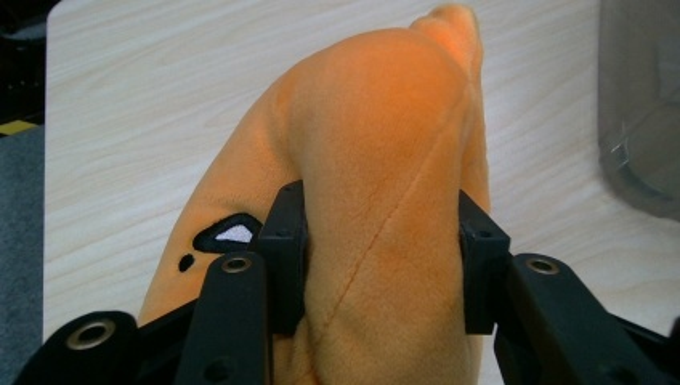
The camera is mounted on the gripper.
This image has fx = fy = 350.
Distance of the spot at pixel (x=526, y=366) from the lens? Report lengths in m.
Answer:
It's about 0.067 m away.
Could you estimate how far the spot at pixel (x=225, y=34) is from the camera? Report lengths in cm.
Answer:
Roughly 25.2 cm from the viewpoint.
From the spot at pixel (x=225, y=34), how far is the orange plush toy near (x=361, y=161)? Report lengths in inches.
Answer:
That's roughly 8.7 in.
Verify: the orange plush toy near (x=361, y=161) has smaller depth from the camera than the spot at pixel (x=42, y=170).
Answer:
yep
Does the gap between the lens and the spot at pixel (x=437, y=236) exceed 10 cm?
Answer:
nope
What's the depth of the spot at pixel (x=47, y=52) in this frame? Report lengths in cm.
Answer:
That's 26.5 cm.
